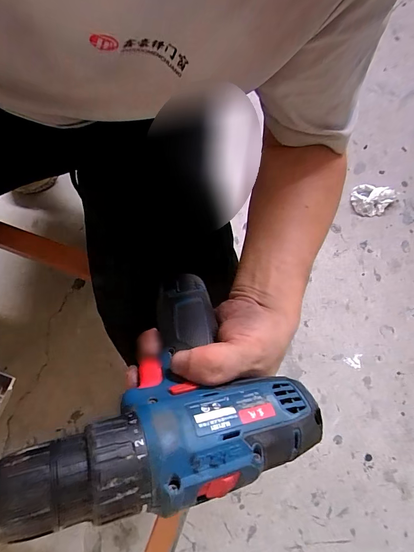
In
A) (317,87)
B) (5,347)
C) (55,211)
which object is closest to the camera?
(317,87)

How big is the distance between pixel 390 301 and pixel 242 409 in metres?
0.663

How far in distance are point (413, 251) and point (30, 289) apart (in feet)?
2.919

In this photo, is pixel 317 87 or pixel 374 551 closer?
pixel 317 87

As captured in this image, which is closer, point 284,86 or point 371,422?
point 284,86

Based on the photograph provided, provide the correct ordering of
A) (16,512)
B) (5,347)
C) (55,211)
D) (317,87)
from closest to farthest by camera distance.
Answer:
(16,512), (317,87), (5,347), (55,211)

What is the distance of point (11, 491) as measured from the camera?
0.457 feet

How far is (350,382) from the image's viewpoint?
0.647 meters

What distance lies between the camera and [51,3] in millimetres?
232

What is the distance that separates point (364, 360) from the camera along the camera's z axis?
66.4 centimetres

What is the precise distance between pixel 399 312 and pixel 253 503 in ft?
1.597

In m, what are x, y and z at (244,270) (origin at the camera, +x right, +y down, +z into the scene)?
(0.036, -0.005, 0.312)

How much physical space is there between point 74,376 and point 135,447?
56.3 centimetres

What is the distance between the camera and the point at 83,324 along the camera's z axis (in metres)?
0.692

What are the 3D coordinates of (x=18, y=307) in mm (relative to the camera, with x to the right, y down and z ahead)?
(-407, 69, 702)

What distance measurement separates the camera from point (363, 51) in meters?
0.258

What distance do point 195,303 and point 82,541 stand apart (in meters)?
0.580

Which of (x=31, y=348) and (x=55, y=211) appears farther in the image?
(x=55, y=211)

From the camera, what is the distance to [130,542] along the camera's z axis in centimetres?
56.6

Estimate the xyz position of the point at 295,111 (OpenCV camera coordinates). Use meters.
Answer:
(0.081, -0.150, 0.297)

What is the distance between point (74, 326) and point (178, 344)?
1.736 feet

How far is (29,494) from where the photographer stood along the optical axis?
0.140 metres

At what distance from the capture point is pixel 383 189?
798 millimetres
